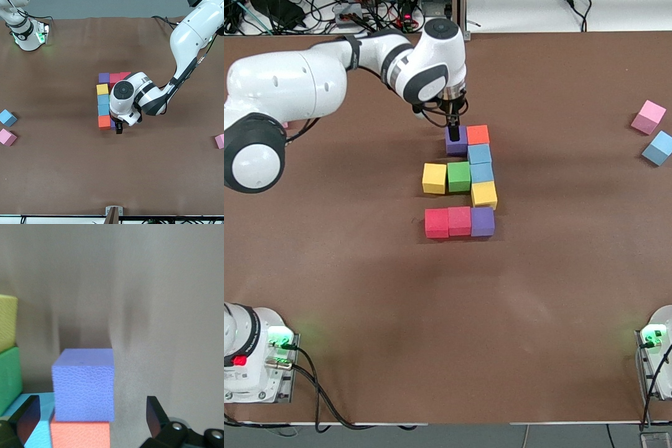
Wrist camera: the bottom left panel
[INFO] the orange block located at (80, 435) left-right relation to gripper: left
[INFO] fingers to the orange block located at (80, 435) forward along the approach axis: 6 millimetres
[INFO] fingertips to the purple block located at (83, 385): left by 8 millimetres / up by 20 millimetres / back by 1 millimetre
